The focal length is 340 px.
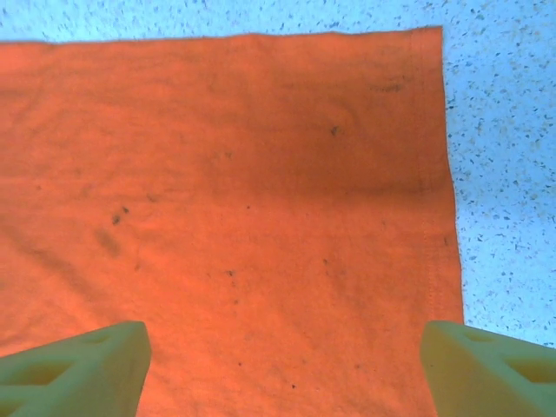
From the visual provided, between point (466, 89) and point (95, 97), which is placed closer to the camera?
point (466, 89)

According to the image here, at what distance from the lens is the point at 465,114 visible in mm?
230

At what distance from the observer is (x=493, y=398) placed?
0.06 m

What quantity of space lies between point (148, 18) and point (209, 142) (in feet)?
0.38

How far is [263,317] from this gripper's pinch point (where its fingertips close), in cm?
14.2

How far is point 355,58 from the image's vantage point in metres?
0.24

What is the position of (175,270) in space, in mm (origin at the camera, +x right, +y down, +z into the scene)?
(-73, 41, 240)

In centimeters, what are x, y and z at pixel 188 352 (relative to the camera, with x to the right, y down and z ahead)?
(-6.2, 9.6, 23.2)

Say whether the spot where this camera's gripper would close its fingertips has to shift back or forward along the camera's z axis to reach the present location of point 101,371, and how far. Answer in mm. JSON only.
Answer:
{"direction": "back", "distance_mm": 22}

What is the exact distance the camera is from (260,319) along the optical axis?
0.754 ft

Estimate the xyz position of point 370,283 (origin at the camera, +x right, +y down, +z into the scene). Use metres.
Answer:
(0.060, 0.047, 0.224)

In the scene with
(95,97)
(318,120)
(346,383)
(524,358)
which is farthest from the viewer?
(95,97)

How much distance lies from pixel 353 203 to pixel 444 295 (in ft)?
0.27

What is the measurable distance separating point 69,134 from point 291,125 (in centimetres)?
17.3

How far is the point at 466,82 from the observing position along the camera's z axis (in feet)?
0.76

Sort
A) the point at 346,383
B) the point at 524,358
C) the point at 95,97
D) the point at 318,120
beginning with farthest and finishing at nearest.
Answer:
the point at 95,97
the point at 318,120
the point at 346,383
the point at 524,358

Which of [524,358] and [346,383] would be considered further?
[346,383]

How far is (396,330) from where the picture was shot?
0.22m

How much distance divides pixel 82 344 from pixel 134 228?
0.599 feet

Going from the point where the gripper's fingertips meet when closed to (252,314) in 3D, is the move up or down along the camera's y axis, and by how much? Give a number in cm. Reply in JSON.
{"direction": "down", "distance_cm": 3.5}

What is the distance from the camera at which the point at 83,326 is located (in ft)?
0.80

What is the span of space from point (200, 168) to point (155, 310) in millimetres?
106

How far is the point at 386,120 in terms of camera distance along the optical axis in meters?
0.24

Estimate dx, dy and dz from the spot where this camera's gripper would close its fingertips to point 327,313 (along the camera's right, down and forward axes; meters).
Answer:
(0.031, 0.032, 0.132)

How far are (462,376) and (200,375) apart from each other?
0.20 metres

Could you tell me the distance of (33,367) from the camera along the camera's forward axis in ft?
0.23

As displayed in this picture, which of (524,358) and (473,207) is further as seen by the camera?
(473,207)
